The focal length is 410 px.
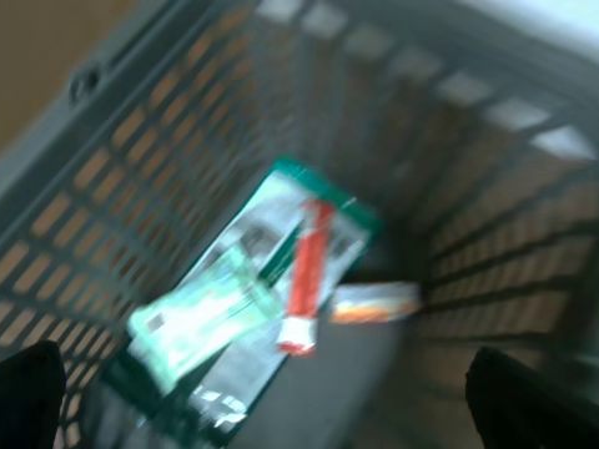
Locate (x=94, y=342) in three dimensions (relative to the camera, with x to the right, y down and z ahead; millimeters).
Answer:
(-186, 107, 353)

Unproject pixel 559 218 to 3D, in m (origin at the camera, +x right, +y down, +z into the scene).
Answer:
(0.162, -0.003, 0.264)

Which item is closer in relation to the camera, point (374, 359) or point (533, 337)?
point (533, 337)

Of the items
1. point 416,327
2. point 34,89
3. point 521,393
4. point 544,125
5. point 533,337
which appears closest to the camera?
point 521,393

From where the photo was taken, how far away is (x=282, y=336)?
398 millimetres

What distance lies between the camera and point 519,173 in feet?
0.975

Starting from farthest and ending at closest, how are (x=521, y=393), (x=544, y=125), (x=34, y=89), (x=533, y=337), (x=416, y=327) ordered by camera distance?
(x=34, y=89)
(x=416, y=327)
(x=544, y=125)
(x=533, y=337)
(x=521, y=393)

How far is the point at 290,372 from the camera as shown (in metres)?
0.399

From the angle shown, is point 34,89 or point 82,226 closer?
point 82,226

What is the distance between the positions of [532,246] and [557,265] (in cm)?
3.7

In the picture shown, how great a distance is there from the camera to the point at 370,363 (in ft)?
1.323

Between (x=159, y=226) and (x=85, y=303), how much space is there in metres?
0.086

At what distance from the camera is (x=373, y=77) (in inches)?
11.97

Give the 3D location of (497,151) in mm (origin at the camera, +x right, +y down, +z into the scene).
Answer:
(140, -52, 297)

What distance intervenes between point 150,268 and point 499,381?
1.120 feet

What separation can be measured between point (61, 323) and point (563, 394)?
325 mm

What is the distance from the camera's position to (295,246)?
17.01 inches

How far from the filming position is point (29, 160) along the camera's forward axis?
0.202m

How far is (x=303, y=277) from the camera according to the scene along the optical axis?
16.32 inches

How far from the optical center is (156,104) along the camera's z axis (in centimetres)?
26.5

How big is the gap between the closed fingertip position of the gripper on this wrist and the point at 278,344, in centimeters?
31.4

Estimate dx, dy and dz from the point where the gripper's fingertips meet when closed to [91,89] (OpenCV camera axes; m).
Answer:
(-0.107, -0.108, 0.119)

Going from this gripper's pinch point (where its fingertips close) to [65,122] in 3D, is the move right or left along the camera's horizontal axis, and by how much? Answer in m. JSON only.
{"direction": "left", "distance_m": 0.119}

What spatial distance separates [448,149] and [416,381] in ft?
0.631

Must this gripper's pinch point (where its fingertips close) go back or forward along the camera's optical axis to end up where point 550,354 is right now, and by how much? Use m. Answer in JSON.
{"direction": "forward", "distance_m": 0.117}

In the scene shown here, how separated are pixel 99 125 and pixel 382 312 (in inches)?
11.00

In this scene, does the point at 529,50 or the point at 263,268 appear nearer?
the point at 529,50
